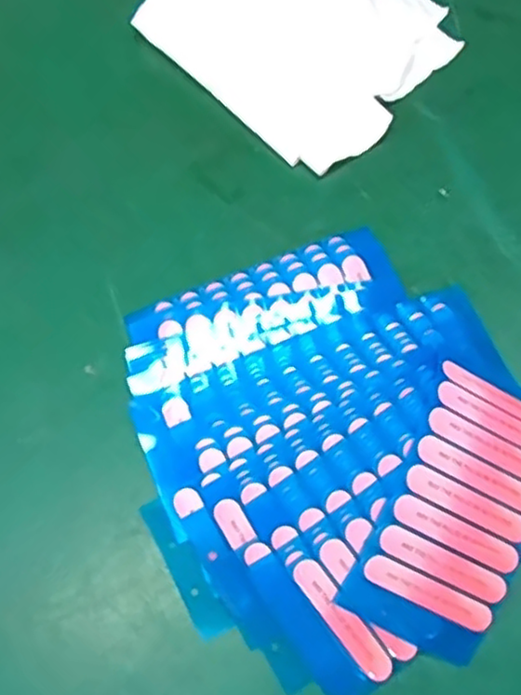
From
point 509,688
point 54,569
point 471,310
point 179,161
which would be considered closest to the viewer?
point 509,688

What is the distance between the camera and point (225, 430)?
0.850 feet

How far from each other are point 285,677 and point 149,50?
0.299m

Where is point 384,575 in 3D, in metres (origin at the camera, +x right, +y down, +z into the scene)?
(0.045, 0.081, 0.234)

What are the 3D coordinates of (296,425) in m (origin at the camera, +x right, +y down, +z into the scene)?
(0.014, 0.030, 0.258)

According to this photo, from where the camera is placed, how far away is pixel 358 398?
261mm

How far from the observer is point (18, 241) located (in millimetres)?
312

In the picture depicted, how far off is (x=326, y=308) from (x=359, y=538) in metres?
0.096

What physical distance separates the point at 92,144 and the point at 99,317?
0.294 ft

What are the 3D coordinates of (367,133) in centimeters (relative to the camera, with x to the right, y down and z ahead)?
(5.1, -10.1, 32.4)

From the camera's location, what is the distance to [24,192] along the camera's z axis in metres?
0.322

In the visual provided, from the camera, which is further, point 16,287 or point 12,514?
point 16,287

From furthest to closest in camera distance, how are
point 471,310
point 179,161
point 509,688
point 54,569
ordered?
point 179,161, point 471,310, point 54,569, point 509,688

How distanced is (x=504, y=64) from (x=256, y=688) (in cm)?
32.0

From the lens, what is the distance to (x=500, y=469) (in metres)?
0.247

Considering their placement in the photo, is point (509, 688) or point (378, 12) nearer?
point (509, 688)

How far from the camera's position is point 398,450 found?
0.820 ft

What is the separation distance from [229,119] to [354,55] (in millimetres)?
74

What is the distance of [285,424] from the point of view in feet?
0.849

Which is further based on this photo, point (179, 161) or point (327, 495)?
point (179, 161)

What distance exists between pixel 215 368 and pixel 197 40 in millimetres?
182

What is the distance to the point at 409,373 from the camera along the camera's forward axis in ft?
0.870

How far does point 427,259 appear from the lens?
0.307 m
